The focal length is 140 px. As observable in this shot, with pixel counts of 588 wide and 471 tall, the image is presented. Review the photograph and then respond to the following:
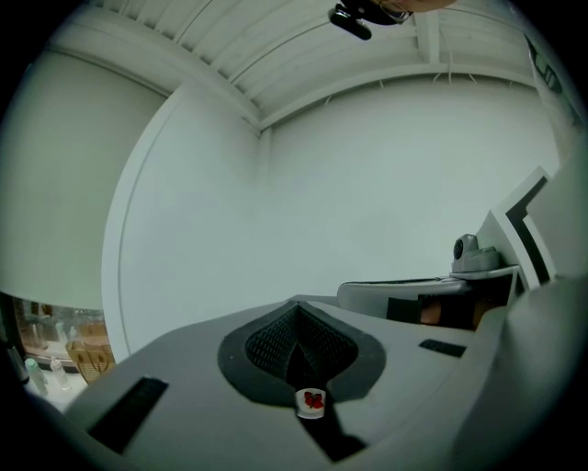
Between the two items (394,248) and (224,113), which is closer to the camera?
(394,248)

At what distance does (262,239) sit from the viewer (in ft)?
3.75

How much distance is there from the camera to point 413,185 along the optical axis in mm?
674

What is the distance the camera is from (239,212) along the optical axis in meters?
1.09

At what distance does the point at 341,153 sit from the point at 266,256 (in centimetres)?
99.3

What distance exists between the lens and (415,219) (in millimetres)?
651

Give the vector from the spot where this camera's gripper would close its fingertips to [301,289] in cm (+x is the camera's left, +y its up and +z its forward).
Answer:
(-3.3, -32.7, 79.9)

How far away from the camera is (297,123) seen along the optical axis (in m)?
1.22

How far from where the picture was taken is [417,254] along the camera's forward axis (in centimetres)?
62.0

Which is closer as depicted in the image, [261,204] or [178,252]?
[178,252]

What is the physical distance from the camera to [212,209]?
0.90 metres

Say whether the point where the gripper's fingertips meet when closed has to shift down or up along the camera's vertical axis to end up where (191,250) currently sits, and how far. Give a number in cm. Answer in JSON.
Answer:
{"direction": "down", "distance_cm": 5.3}

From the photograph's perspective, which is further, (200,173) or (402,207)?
(200,173)

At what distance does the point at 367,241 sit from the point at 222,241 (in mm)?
972

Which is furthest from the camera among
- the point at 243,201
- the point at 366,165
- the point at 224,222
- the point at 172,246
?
the point at 243,201

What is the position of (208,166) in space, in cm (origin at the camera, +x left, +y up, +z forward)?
(66.4, 51.5, 88.8)

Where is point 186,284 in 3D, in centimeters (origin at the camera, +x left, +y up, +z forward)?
(66.3, -31.1, 69.0)

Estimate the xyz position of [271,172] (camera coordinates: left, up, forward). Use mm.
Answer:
(230, 583, 1240)

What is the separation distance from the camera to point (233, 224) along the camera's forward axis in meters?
1.04

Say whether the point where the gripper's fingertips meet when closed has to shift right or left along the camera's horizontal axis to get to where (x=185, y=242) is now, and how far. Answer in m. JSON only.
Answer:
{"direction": "left", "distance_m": 0.690}

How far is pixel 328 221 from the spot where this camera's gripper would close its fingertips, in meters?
0.83

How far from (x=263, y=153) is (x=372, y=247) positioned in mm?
1356

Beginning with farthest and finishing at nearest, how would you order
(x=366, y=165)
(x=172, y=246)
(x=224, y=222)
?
(x=224, y=222) > (x=366, y=165) > (x=172, y=246)

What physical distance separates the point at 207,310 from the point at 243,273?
38.7 centimetres

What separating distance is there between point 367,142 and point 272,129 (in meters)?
1.11

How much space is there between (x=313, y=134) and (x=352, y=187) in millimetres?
664

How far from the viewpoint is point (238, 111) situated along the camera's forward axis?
112.6 cm
